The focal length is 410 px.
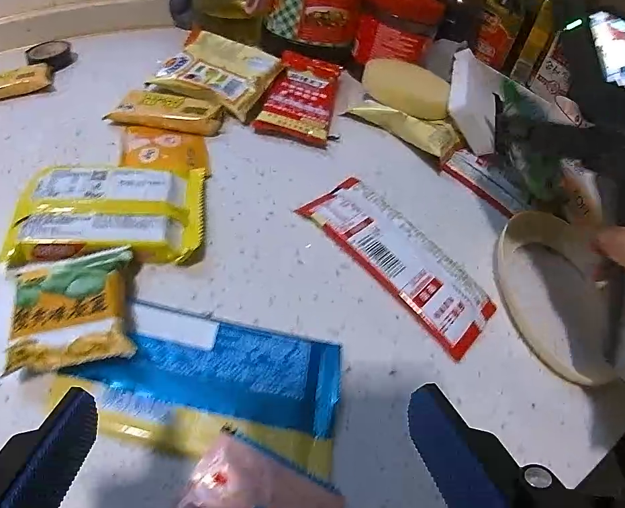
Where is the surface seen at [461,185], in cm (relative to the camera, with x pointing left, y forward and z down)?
(-12.9, 33.7, -5.9)

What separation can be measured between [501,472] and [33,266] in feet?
0.741

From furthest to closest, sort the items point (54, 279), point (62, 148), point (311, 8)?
point (311, 8) > point (62, 148) > point (54, 279)

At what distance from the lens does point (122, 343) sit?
15.7 centimetres

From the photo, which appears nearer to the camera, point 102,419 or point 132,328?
point 102,419

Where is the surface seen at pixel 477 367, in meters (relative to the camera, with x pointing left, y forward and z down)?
(-0.099, 0.224, 0.065)

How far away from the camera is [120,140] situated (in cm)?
27.3

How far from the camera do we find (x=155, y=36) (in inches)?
15.83

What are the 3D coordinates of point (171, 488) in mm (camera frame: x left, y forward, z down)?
(56, 144, 97)

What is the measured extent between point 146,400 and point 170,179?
0.137 metres

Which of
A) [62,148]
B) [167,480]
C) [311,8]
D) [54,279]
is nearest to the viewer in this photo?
[167,480]

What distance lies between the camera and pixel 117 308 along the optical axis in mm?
169

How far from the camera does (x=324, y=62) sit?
1.267ft

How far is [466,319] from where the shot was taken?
0.782 ft

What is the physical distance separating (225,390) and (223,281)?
0.213 feet

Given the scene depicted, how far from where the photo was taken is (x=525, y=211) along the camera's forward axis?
0.996 ft

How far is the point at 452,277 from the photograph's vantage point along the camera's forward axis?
254 millimetres

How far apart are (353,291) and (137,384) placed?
5.05 inches

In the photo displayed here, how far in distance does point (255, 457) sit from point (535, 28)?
617mm

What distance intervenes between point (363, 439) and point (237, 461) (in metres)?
0.062

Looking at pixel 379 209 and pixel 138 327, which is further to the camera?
pixel 379 209

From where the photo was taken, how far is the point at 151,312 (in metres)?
0.187

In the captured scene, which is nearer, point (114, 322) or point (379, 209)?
point (114, 322)
